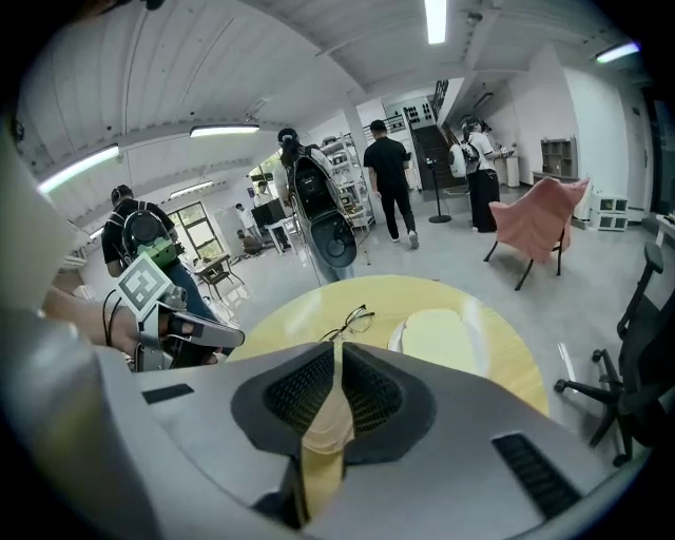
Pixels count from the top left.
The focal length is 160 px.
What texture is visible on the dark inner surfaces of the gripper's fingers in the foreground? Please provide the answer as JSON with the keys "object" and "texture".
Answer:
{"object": "gripper finger inner surfaces", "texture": "mesh-like grid"}
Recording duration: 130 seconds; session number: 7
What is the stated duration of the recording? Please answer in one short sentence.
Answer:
The stated duration of the recording is 130 seconds.
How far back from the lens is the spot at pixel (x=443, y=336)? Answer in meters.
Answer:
roughly 0.21 meters
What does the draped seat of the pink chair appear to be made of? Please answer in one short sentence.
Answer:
The seat of the pink chair appears to be made of fabric.
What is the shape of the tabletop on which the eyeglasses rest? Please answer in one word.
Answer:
Round
